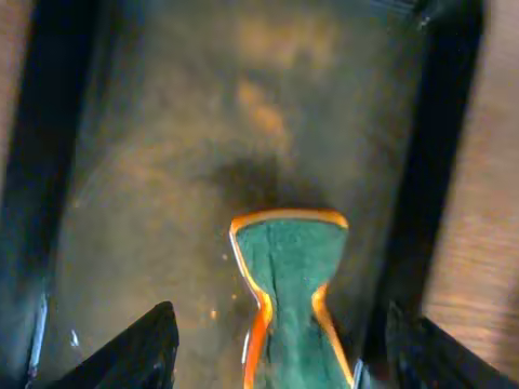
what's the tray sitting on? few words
a brownish surface, out of focus
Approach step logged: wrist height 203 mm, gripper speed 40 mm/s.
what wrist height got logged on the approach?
The logged wrist height was 203 mm.
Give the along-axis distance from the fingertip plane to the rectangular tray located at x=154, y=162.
Roughly 3.9 inches.
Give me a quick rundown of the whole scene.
Blurry wrist-cam view down into a dark tray with raised black edges. A green, narrow-waisted item with orange edges, likely a sponge, lies in it at the bottom of the frame, between two dark gripper fingers. Warm light reflects off the tray floor, and a brownish surface shows outside the tray.
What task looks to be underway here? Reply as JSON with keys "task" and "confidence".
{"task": "picking up or wiping with the item between the gripper fingers", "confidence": "low"}
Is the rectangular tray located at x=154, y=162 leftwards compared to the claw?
Yes.
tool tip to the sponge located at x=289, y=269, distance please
2.5 inches from the fingertips.
